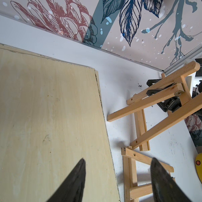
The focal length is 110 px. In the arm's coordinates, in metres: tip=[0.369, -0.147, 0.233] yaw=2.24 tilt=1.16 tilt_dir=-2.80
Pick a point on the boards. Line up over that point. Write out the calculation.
Boards: at (27, 113)
Where the gripper would land: (59, 172)
Gap right in the image ~ -0.089 m
Gap up in the image ~ 0.094 m
Image right, in the arm's axes = (cos(yaw), sin(yaw)) = (cos(2.24), sin(2.24)) = (-0.620, 0.784)
Image up, in the arm's axes = (-sin(yaw), cos(yaw)) = (-0.784, -0.620)
Move = gap right * image right + gap up * image up = -0.089 * (-0.620, 0.784) + 0.094 * (-0.784, -0.620) = (-0.019, -0.128) m
Goal = tip + move = (0.369, -0.147) + (-0.019, -0.128) = (0.350, -0.275) m
Distance to move = sqrt((-0.019)**2 + (-0.128)**2) = 0.129 m
Already lined up (within 0.02 m)? 0.129 >= 0.02, so no
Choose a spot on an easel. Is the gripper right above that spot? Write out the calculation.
Easel: at (171, 120)
Where the gripper would land: (59, 172)
Gap right in the image ~ 0.175 m
Gap up in the image ~ 0.090 m
Image right, in the arm's axes = (cos(yaw), sin(yaw)) = (cos(2.24), sin(2.24)) = (-0.620, 0.784)
Image up, in the arm's axes = (-sin(yaw), cos(yaw)) = (-0.784, -0.620)
Move = gap right * image right + gap up * image up = 0.175 * (-0.620, 0.784) + 0.090 * (-0.784, -0.620) = (-0.179, 0.081) m
Goal = tip + move = (0.369, -0.147) + (-0.179, 0.081) = (0.190, -0.066) m
Distance to move = sqrt((-0.179)**2 + 0.081**2) = 0.196 m
Lined up (within 0.02 m)? 0.196 >= 0.02, so no
